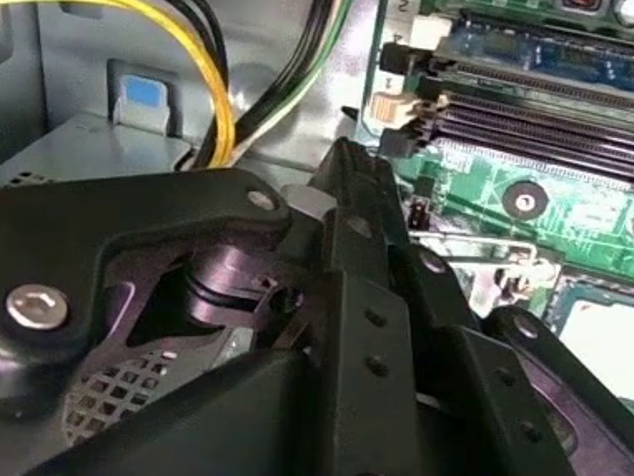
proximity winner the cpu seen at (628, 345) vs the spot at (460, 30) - The spot at (460, 30).
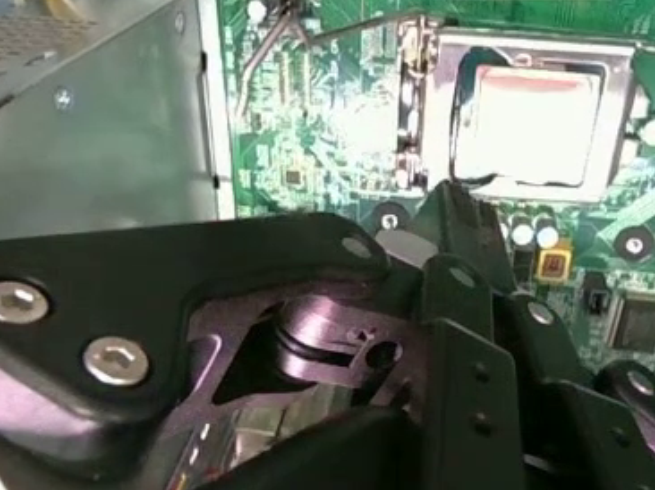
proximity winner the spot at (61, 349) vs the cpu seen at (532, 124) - The spot at (61, 349).
